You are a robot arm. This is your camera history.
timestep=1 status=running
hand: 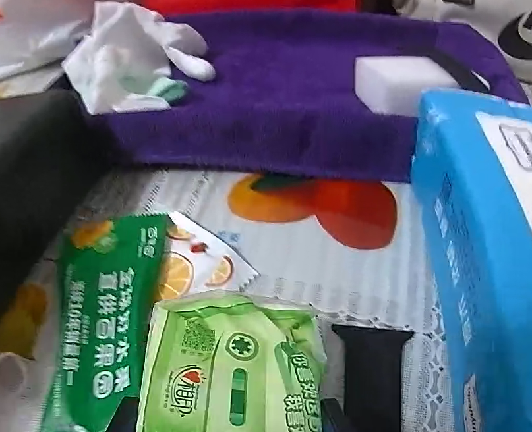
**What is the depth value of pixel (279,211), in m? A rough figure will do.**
0.20

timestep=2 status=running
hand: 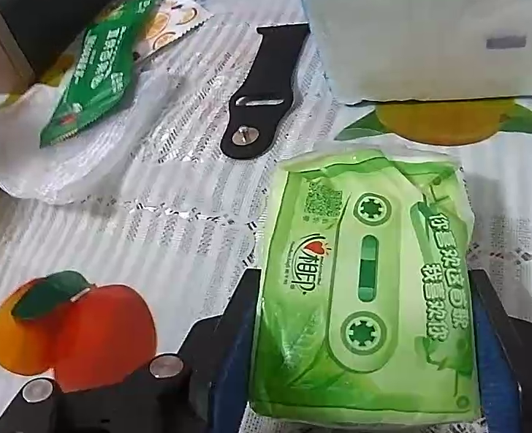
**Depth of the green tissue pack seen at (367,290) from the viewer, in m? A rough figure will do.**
0.10

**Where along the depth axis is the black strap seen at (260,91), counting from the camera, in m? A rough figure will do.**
0.19

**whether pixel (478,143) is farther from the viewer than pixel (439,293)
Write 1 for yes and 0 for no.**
1

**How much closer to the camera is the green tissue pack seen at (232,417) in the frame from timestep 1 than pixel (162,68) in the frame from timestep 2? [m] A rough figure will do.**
0.13

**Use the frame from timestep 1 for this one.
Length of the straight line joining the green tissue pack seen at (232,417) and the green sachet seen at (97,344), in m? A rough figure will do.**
0.07

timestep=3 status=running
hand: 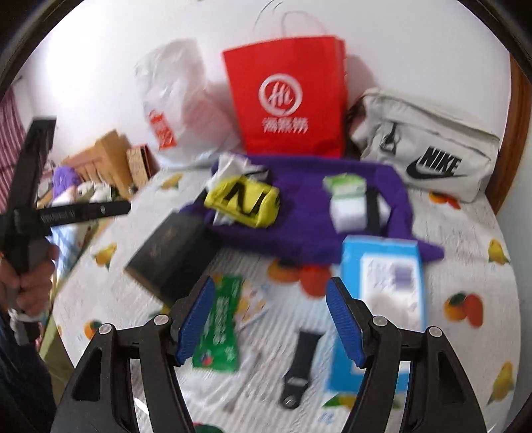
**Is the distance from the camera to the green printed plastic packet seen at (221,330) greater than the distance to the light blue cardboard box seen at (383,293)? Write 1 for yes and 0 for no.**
1

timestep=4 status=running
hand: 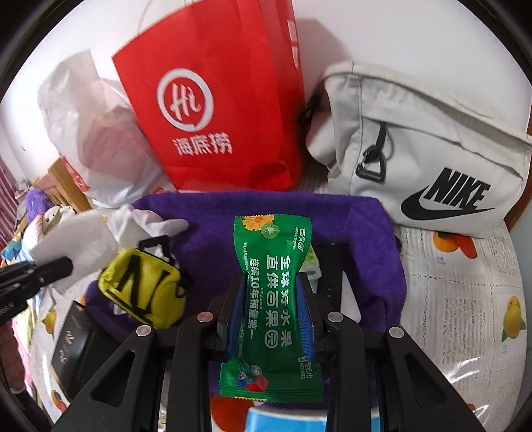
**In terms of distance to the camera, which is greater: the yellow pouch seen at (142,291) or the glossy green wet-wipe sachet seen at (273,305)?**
yellow pouch

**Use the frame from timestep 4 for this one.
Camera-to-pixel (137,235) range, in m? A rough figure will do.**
0.22

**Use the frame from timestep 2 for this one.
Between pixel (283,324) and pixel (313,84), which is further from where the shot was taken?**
pixel (313,84)

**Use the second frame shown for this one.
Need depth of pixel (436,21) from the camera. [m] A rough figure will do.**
0.13

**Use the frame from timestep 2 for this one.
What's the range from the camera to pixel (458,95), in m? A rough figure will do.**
0.16

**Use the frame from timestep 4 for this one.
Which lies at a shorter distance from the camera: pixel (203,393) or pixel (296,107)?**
pixel (203,393)

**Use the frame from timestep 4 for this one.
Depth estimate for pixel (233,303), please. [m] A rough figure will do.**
0.09

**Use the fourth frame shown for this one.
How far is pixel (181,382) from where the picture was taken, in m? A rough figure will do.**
0.04

